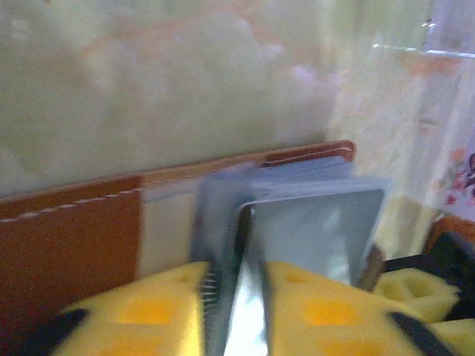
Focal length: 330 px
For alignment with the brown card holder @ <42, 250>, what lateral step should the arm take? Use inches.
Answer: 1.4 in left
